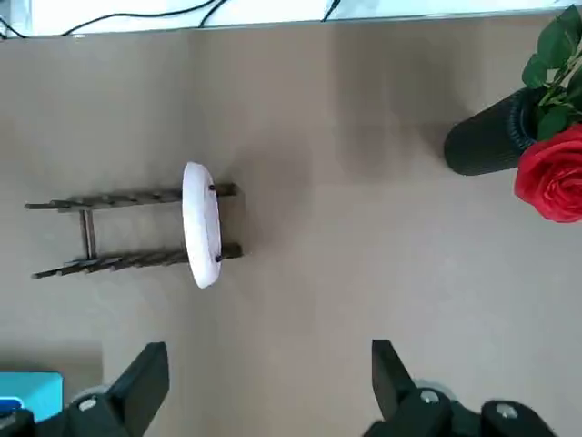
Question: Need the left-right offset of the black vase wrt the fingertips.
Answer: right by 27.2 centimeters

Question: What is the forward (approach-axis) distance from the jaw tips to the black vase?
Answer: 33.5 centimeters

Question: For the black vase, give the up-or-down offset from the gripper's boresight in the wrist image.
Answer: up by 12.1 centimeters

